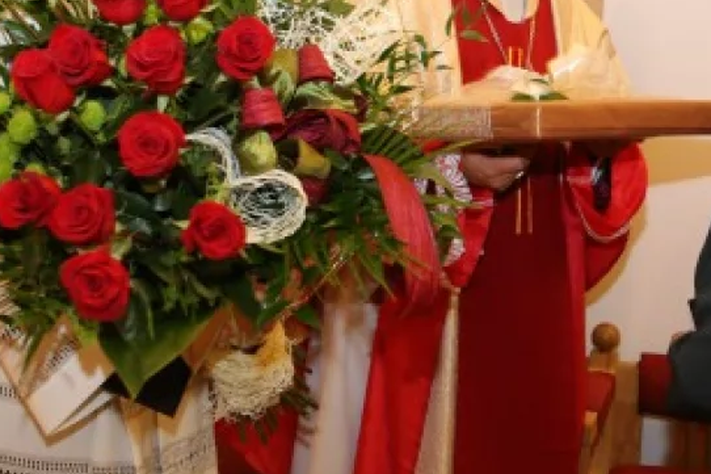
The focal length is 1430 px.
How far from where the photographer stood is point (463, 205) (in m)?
2.42

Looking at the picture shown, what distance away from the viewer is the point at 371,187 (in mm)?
2234

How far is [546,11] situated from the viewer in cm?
421

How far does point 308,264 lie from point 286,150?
180 millimetres

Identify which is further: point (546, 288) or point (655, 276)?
point (655, 276)

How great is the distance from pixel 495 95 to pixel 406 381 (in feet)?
2.76

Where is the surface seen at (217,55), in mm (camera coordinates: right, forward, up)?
(-206, 2122, 270)

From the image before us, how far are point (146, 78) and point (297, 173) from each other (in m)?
0.29

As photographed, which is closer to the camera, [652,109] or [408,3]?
[652,109]

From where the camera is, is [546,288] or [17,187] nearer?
[17,187]

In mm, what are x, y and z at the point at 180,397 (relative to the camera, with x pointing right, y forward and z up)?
(-287, 2384, -261)

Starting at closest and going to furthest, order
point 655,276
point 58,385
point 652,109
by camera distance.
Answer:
point 58,385, point 652,109, point 655,276

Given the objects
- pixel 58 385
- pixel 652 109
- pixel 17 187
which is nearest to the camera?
pixel 17 187

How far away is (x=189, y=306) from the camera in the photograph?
216 cm

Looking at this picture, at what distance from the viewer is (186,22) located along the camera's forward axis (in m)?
2.15

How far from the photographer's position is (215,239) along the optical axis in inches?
78.8

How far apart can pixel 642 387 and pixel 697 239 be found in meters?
0.54

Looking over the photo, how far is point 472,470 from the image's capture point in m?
3.94

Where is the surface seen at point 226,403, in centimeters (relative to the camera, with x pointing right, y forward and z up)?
(-23, 262, -30)

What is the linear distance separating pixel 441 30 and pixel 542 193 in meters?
0.53

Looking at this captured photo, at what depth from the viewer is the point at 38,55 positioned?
203cm

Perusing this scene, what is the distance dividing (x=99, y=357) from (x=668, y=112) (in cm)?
137

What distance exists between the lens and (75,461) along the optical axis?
254 cm
